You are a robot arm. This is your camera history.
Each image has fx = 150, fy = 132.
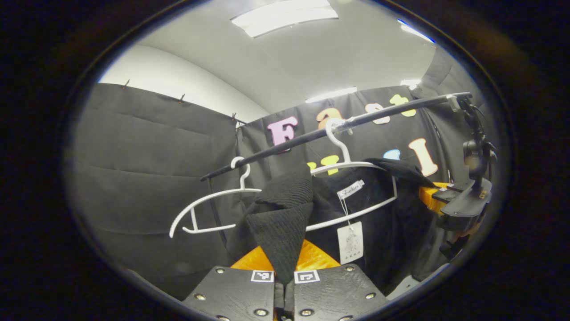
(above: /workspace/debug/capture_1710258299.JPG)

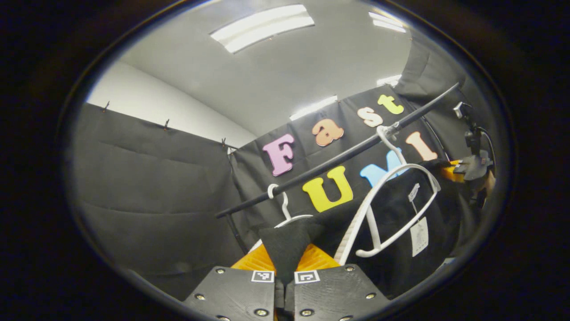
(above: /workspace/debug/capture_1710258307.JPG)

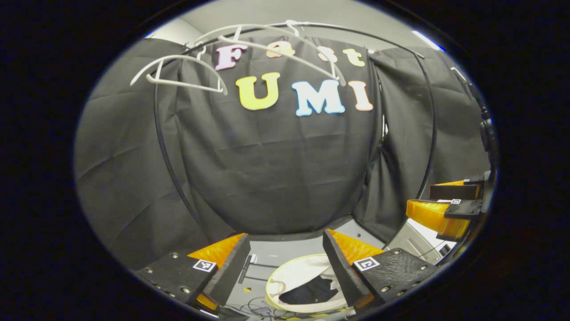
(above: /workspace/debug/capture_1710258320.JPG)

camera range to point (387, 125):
781mm
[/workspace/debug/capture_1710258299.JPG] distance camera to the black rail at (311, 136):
290mm
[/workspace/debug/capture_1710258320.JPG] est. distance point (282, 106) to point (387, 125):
741mm
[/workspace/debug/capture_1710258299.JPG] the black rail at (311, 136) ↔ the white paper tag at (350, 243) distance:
256mm
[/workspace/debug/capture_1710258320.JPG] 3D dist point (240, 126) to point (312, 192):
686mm
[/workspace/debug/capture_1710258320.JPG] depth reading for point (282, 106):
801mm
